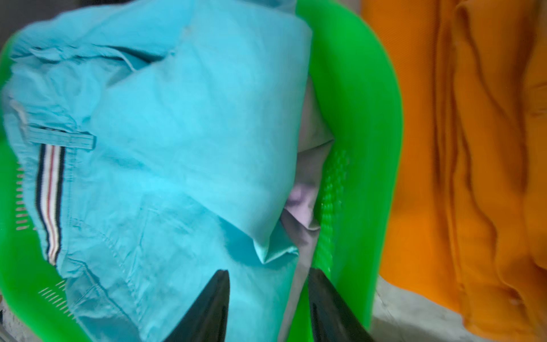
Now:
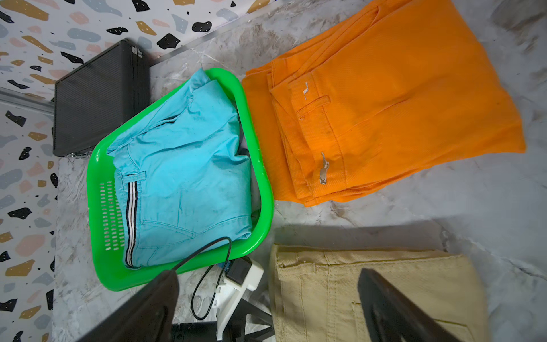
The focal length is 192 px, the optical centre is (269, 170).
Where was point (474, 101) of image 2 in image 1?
out of view
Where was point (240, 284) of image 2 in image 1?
out of view
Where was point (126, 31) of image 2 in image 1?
out of view
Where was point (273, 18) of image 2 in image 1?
out of view
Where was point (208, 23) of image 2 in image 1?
out of view
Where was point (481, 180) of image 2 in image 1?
out of view
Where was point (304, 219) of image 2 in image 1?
[431, 324]
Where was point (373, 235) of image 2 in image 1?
out of view
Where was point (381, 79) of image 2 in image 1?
out of view
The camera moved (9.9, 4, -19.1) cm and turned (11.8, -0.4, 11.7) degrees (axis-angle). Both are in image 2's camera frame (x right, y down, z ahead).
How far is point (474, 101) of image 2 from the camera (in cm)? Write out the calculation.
Same point in image 1: out of view, so can't triangulate
Depth by eye ~ 22.5 cm
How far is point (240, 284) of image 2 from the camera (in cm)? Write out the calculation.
Same point in image 1: out of view, so can't triangulate
Depth by eye ~ 25.1 cm
